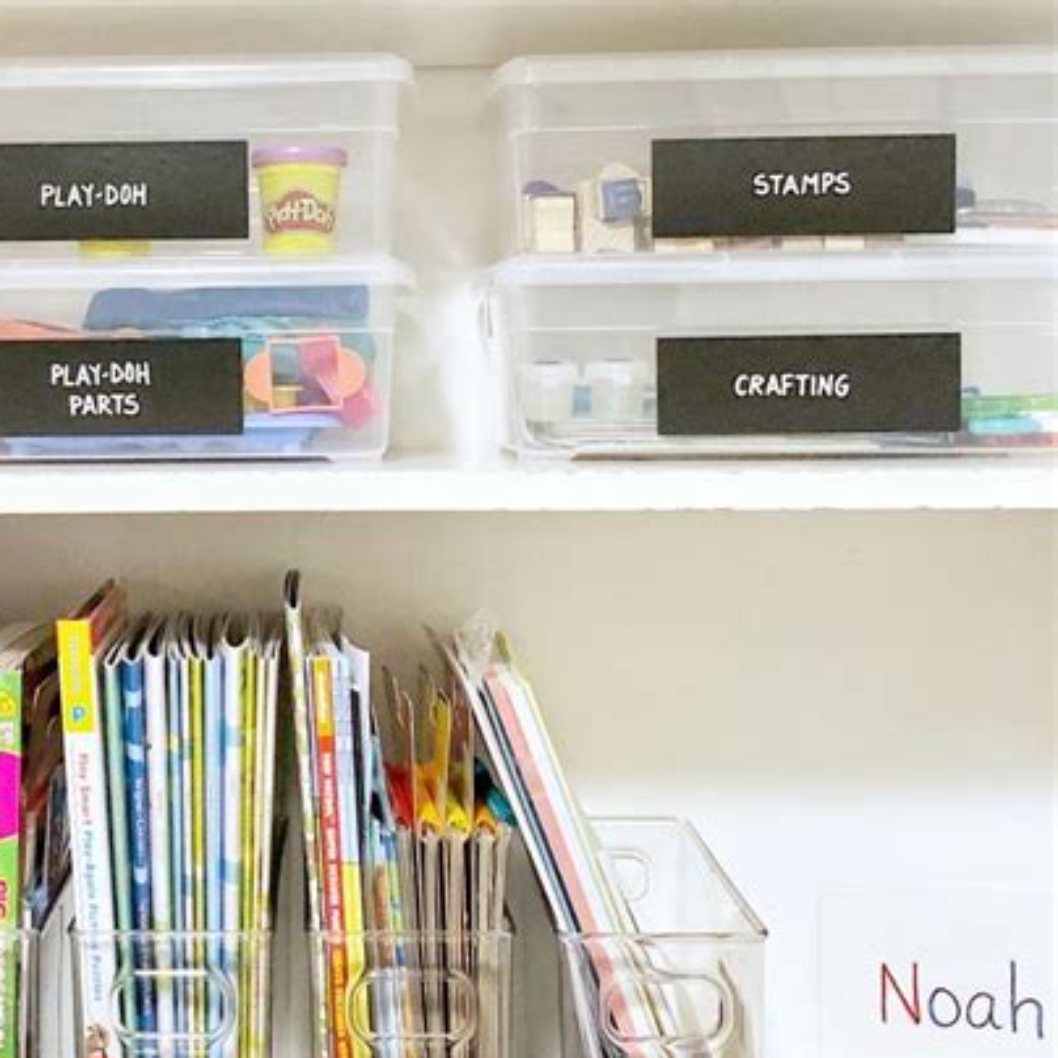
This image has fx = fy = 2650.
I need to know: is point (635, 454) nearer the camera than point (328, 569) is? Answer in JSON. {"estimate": true}
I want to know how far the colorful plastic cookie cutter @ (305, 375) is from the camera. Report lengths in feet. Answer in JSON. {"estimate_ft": 4.5}
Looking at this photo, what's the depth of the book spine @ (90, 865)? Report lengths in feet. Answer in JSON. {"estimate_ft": 4.5}
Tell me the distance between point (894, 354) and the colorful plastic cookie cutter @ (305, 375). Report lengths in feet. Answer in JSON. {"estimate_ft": 1.0}
